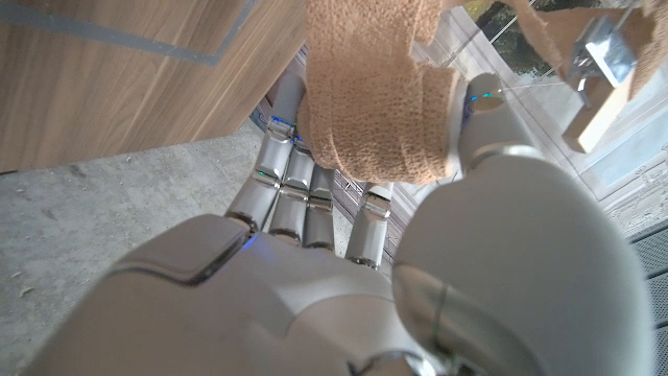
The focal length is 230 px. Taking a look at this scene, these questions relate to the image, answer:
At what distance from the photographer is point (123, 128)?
39.3 centimetres

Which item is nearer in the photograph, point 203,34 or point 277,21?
point 203,34

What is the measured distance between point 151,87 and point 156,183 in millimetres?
176

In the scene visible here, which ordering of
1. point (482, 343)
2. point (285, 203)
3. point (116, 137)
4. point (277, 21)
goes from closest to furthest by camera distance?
point (482, 343) → point (285, 203) → point (116, 137) → point (277, 21)

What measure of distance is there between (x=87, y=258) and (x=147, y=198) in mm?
130

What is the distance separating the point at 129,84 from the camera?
13.22 inches

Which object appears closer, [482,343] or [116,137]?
[482,343]

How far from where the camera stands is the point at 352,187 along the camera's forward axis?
73.5cm

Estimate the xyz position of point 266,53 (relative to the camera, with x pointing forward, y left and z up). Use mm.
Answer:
(523, 162, 297)

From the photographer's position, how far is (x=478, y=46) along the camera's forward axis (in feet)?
1.757

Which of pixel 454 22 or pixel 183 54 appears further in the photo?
pixel 454 22

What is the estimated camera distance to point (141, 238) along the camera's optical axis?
0.389 meters

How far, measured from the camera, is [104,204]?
0.376m

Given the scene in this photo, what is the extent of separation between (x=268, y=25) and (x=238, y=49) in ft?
0.247

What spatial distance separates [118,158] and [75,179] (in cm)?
7.8

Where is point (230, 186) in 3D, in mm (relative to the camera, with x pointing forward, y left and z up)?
(606, 283, 23)

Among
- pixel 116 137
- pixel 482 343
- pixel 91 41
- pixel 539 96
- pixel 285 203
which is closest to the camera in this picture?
pixel 482 343

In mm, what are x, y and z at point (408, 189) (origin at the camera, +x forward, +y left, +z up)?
(720, -218, 19)

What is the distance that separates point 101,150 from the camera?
395 mm

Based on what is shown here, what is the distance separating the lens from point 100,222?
359 mm

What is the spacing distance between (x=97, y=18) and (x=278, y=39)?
32.9 centimetres

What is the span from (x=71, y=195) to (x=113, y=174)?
6.9cm

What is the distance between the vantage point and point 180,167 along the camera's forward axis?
52.0cm
